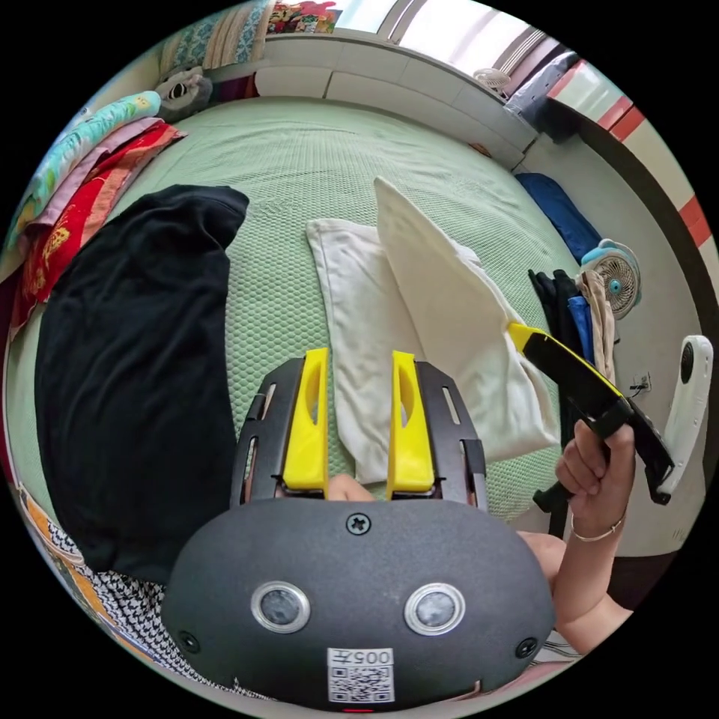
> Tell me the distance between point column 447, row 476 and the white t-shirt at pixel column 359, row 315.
around 0.19 meters
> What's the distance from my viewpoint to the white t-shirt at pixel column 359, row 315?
around 0.23 meters
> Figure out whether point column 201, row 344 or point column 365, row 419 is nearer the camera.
point column 201, row 344
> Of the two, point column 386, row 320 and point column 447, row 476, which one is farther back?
point column 386, row 320
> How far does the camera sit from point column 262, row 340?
around 0.19 meters
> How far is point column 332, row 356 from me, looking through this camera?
around 0.21 meters
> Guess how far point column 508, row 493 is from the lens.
around 0.23 meters
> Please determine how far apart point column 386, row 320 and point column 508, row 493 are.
around 0.31 meters
